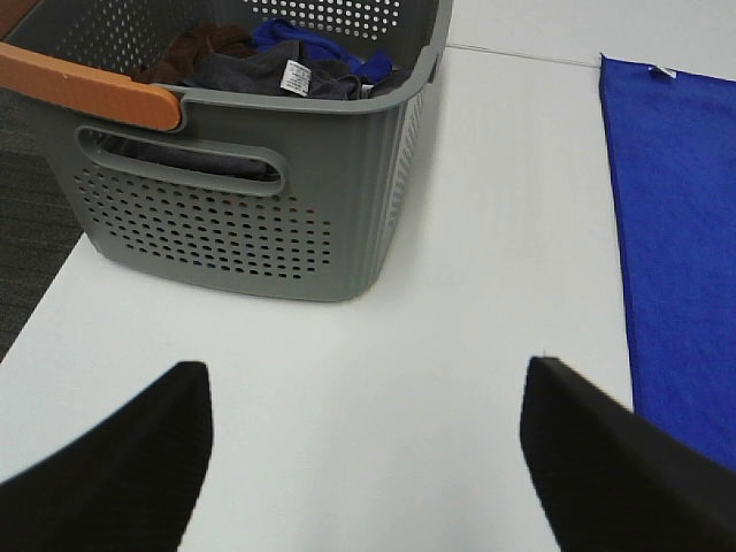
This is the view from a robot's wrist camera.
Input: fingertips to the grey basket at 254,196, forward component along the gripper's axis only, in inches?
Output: 8.7in.
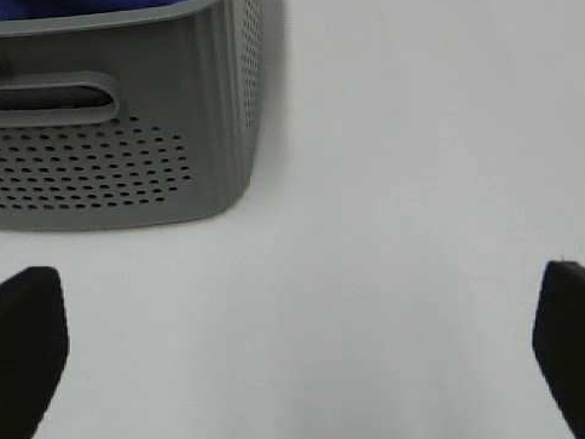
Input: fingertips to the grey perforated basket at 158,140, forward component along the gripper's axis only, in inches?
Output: 9.1in.
